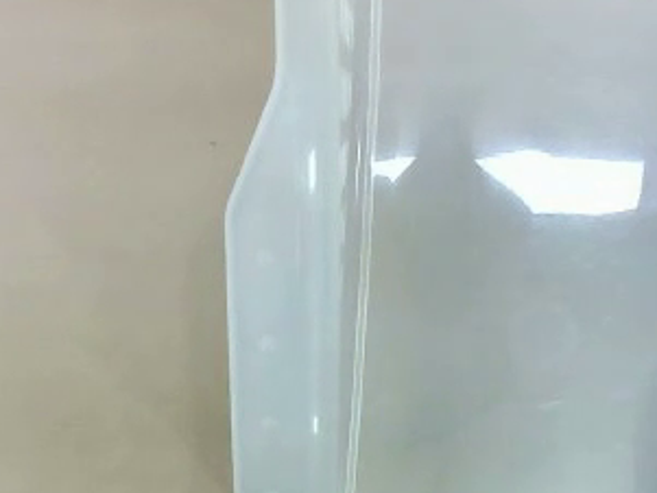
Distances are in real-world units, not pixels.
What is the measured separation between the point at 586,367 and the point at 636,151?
53mm

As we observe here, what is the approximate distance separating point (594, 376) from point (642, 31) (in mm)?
82

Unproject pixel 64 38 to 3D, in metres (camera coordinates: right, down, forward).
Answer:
(-0.060, -0.050, 0.172)

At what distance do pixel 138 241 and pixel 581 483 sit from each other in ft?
0.413

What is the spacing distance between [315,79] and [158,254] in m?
0.103

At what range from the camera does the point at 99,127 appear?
17.7 cm

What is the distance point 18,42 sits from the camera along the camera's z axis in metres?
0.173

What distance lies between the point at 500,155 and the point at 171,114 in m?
0.074

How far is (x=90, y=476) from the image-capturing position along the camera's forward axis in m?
0.199

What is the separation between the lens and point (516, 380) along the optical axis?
0.183 m

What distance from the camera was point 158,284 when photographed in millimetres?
185

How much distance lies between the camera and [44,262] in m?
0.186

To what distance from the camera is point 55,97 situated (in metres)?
0.176

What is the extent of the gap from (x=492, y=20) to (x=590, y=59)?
0.078 feet

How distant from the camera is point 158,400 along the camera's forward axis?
0.632 feet

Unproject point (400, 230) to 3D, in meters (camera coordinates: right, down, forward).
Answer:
(0.016, -0.004, 0.176)

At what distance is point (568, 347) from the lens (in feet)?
0.596

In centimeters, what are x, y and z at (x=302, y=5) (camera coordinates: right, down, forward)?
(-0.3, -2.8, 8.9)
